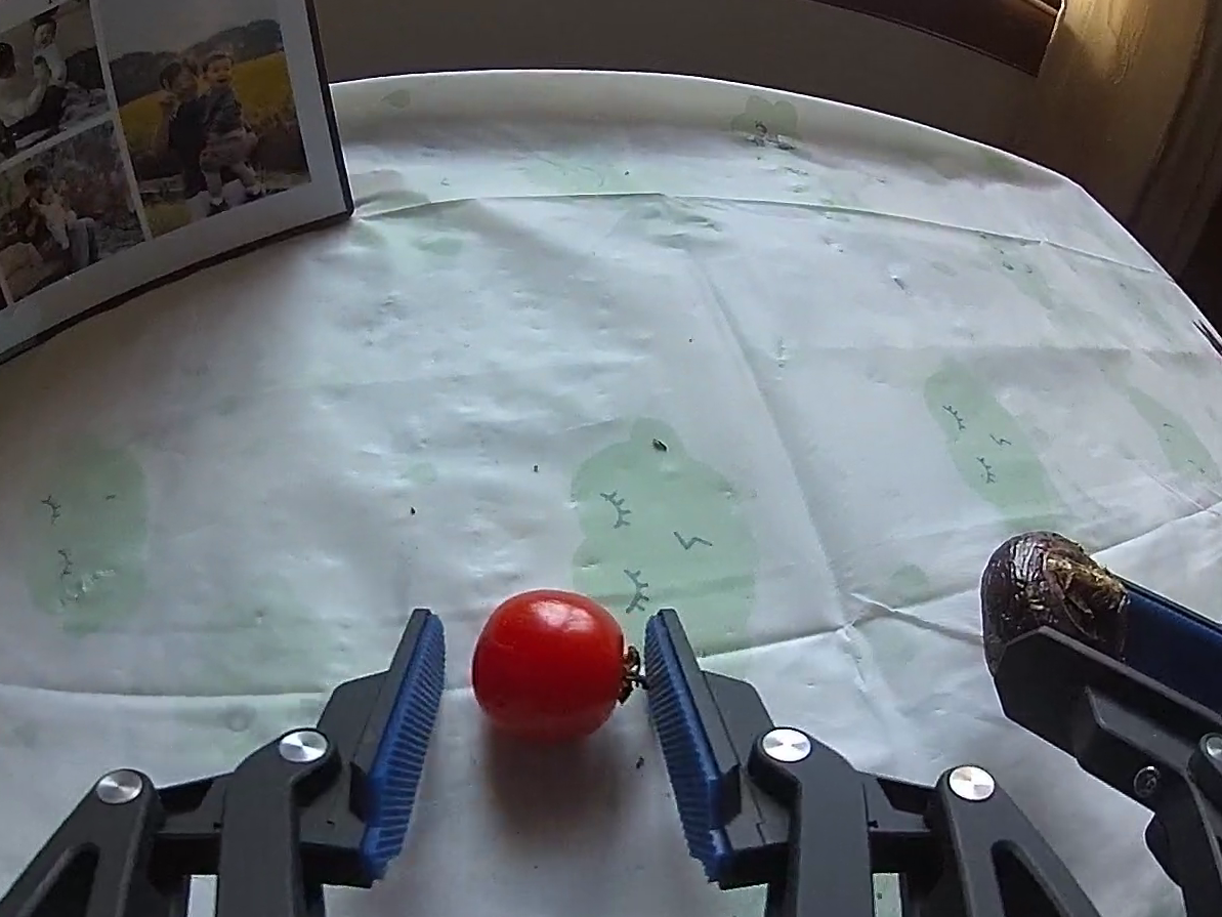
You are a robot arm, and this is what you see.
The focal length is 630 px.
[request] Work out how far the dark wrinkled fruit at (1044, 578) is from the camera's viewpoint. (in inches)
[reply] Along the camera's viewing axis, the dark wrinkled fruit at (1044, 578) is 3.6 inches out.
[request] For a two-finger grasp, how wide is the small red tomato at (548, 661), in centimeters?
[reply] Measured across, the small red tomato at (548, 661) comes to 2.7 centimeters.
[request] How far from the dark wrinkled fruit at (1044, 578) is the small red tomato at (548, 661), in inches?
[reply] Straight-line distance, the small red tomato at (548, 661) to the dark wrinkled fruit at (1044, 578): 3.8 inches.
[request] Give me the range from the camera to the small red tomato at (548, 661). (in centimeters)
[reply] The small red tomato at (548, 661) sits 10.4 centimeters from the camera.
